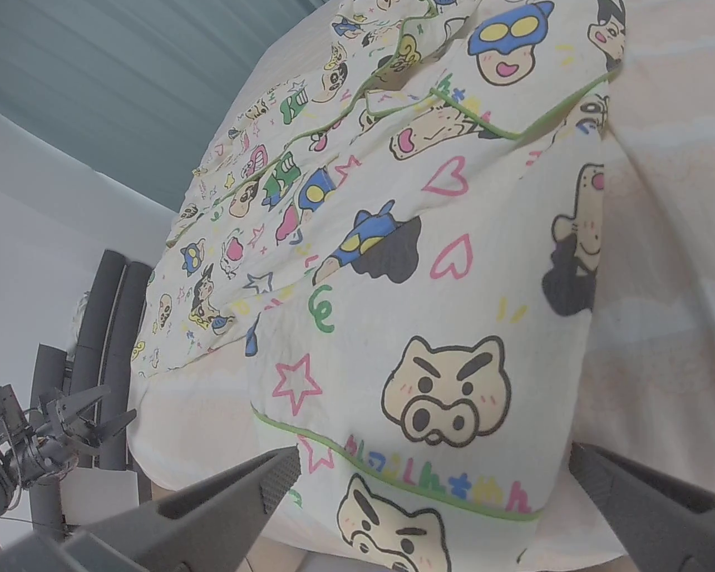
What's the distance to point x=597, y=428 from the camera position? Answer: 0.061 meters
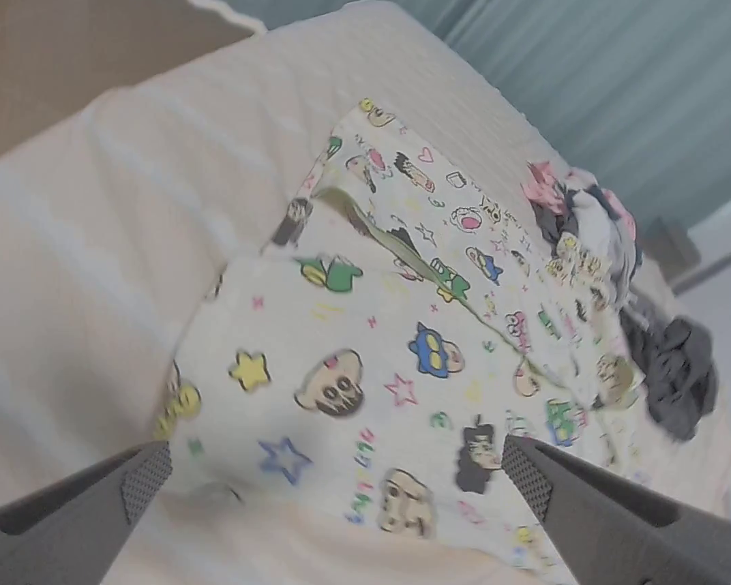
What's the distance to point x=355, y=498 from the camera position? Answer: 0.176 meters
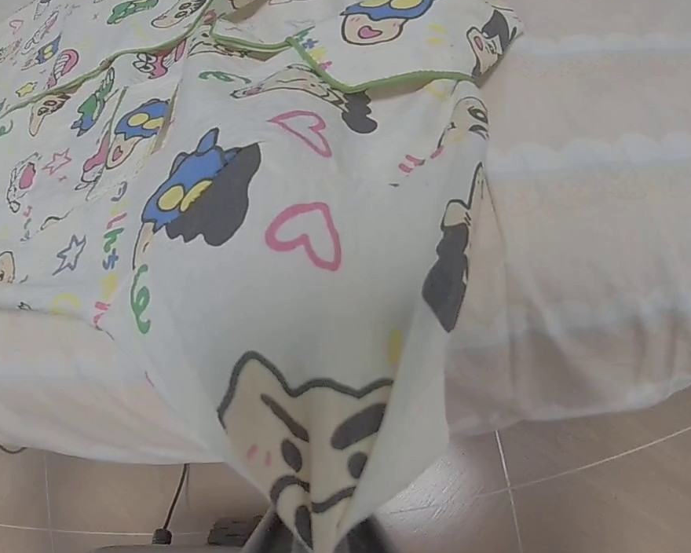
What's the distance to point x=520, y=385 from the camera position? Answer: 0.189 meters
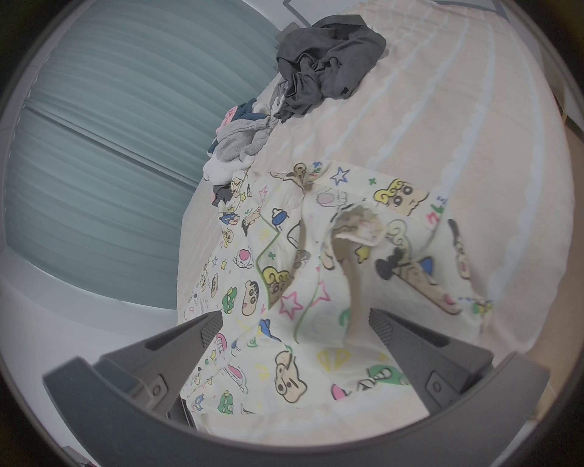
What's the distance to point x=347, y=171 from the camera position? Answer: 0.169 meters
